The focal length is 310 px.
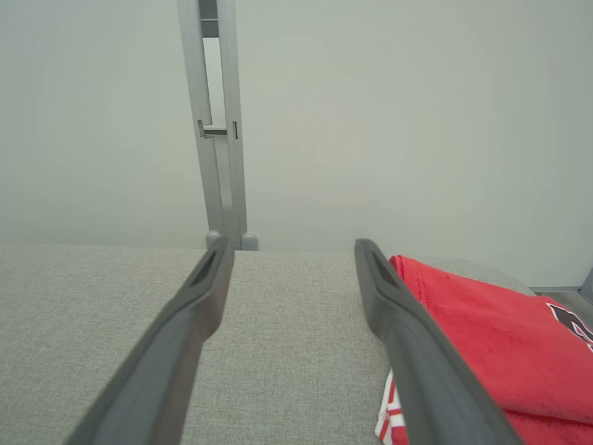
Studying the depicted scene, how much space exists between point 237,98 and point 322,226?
0.340 metres

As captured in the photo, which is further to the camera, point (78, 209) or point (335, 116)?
point (78, 209)

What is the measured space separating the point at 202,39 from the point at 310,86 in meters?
0.221

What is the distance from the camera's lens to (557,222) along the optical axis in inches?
29.44

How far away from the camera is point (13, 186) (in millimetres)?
687

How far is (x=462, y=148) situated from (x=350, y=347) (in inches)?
21.59

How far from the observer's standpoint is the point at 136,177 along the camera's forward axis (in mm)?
678

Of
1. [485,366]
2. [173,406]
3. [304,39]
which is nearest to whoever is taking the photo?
[173,406]

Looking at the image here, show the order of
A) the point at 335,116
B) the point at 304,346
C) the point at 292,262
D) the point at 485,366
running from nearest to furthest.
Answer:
the point at 485,366
the point at 304,346
the point at 292,262
the point at 335,116

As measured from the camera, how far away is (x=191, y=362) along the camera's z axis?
7.0 centimetres

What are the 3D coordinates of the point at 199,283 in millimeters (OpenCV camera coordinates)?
(-27, 17, 86)

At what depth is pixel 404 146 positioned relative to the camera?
65.1 centimetres

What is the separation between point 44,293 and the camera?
1.092 ft

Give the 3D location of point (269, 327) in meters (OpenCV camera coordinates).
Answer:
(-0.027, 0.105, 0.305)

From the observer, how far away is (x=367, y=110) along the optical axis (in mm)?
615

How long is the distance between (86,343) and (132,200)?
0.499 metres

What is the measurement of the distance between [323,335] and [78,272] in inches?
12.47

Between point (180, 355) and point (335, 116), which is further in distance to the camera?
point (335, 116)

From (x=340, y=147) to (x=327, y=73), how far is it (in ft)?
0.479

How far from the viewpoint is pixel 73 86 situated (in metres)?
0.590

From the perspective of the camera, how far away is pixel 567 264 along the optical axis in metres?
0.809

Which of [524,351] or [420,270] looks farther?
[420,270]

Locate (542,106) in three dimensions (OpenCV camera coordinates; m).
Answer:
(0.498, -0.235, 0.623)
